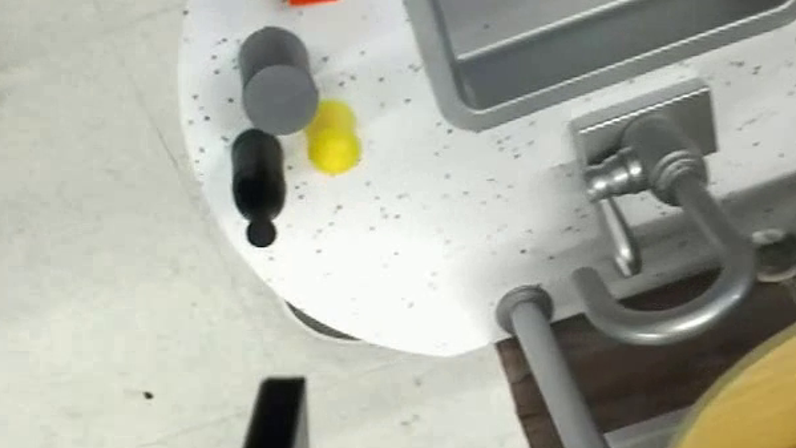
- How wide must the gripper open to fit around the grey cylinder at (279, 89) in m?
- 0.038 m.
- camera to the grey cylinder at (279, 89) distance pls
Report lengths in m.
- 0.532 m.
